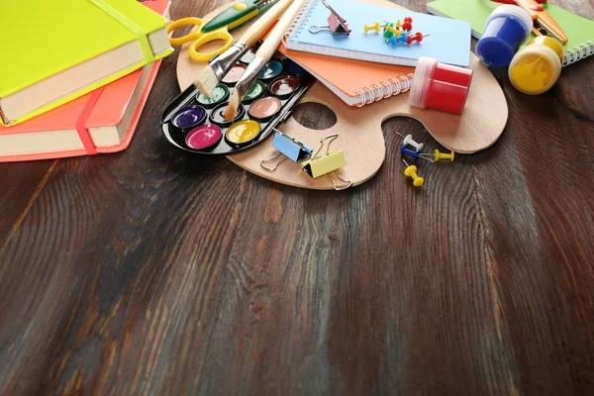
Operator: What would you say the width of the blue paint jar located at [503, 35] is?
Robot: ~1.4 in.
Operator: I'd like to know the width of the yellow paint jar located at [537, 65].
Robot: ~1.7 in.
Operator: is the red paint jar located at [440, 86] over 1 in wide
Robot: Yes.
Operator: From this vantage point, how far off is the blue paint jar located at [503, 35]?
Robot: ~30.3 in.
